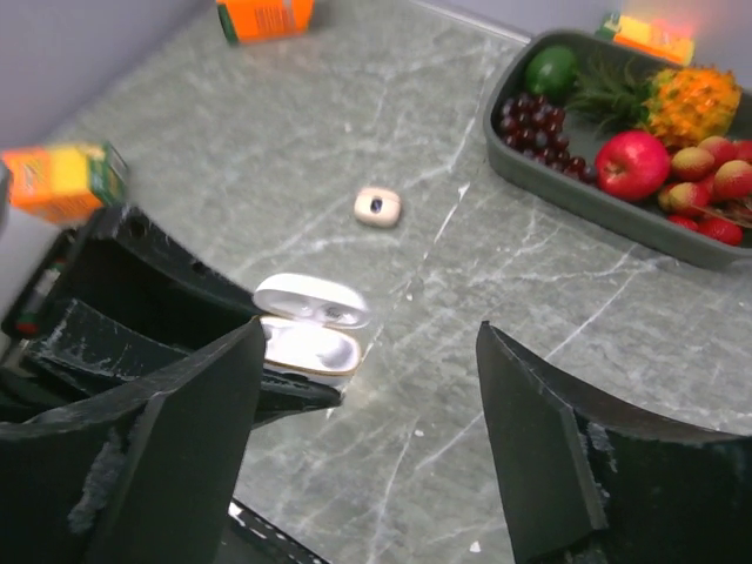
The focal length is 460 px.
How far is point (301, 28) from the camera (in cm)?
69.2
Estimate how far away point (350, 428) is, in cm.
44.3
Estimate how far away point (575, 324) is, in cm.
49.4
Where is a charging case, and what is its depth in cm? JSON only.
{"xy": [311, 310], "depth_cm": 21.6}
